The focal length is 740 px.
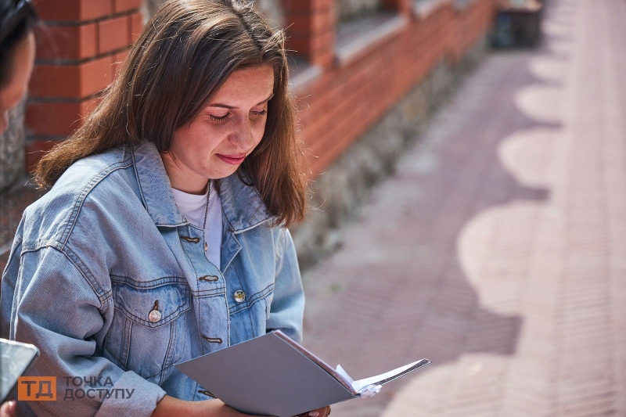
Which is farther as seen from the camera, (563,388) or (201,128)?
(563,388)

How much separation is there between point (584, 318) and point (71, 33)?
3553 millimetres

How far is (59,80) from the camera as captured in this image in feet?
8.81

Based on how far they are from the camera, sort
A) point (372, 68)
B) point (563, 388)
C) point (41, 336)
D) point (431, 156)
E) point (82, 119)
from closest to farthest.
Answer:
point (41, 336), point (82, 119), point (563, 388), point (372, 68), point (431, 156)

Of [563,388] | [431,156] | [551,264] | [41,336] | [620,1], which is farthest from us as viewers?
[620,1]

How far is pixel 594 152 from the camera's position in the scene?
8.45 m

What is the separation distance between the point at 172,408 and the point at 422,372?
2.55 metres

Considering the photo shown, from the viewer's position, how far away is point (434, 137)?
9.25m

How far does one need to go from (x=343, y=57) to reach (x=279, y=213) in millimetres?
3953

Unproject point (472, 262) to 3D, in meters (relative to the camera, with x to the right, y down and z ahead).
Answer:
(1.20, 0.41, 5.56)

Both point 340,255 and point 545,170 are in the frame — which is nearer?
point 340,255

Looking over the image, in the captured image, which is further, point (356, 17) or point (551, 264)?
point (356, 17)

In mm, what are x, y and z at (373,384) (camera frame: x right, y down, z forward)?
(147, 426, 1792)

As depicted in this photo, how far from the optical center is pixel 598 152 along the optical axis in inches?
332

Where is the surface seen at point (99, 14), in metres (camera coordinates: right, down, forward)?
(-0.78, -0.71, 2.71)

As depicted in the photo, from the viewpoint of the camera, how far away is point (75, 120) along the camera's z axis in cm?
272

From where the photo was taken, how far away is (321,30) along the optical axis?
221 inches

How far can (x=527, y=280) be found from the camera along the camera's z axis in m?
5.24

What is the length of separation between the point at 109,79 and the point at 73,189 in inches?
51.8

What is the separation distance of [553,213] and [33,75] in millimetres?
5038

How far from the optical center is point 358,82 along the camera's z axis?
6.57 meters

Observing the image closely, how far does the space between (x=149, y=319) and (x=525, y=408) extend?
2.56m

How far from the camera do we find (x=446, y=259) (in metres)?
5.62
